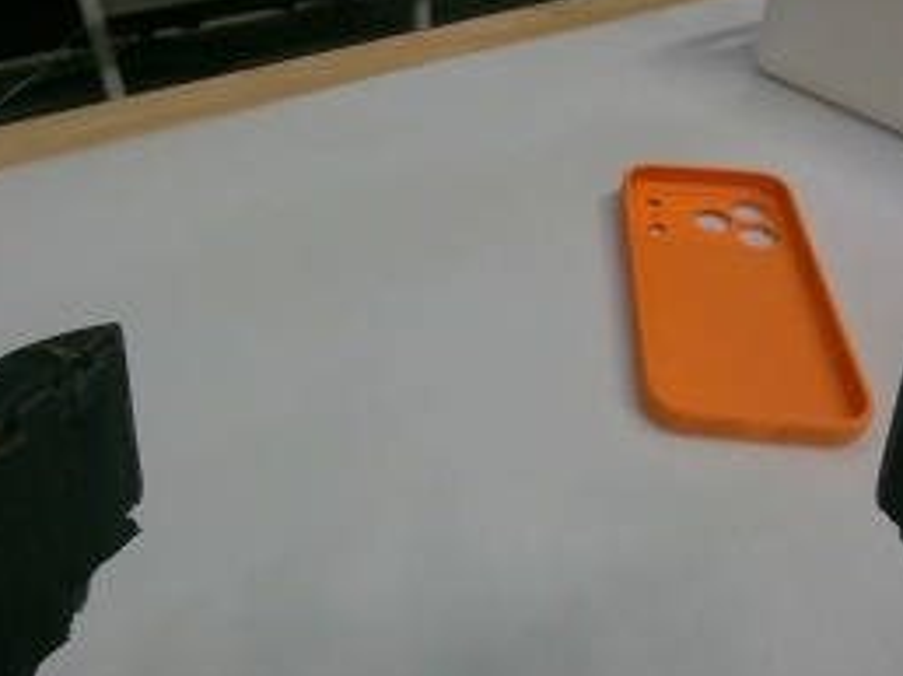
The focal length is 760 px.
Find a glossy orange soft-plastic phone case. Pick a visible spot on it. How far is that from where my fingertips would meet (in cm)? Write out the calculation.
Where the fingertips would meet: pixel (502, 381), depth: about 11.4 cm
Glossy orange soft-plastic phone case: pixel (750, 369), depth: about 27.1 cm
Ahead = object depth - fingertip depth = 27.1 - 11.4 = 15.7 cm
Right of the fingertips: about 10.2 cm
Down from the fingertips: about 0.6 cm
Straight-line distance = sqrt(ahead^2 + right^2 + down^2) = sqrt(15.7^2 + 10.2^2 + 0.6^2) = 18.7 cm
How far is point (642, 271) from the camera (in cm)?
31.0
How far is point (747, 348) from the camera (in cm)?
27.9
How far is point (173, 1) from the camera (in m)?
1.602
